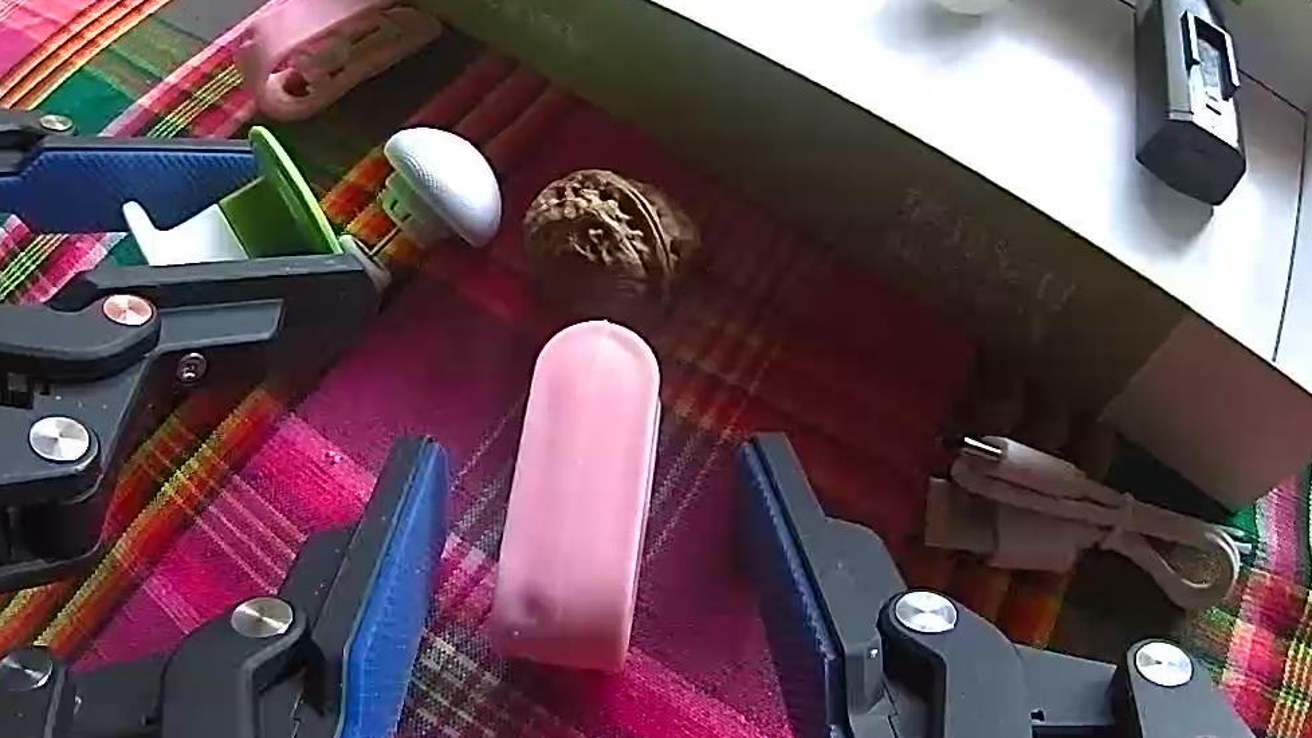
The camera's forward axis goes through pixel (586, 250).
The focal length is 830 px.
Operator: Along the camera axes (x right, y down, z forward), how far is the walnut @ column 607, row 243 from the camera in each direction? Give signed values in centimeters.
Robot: (0.4, -0.1, 12.9)
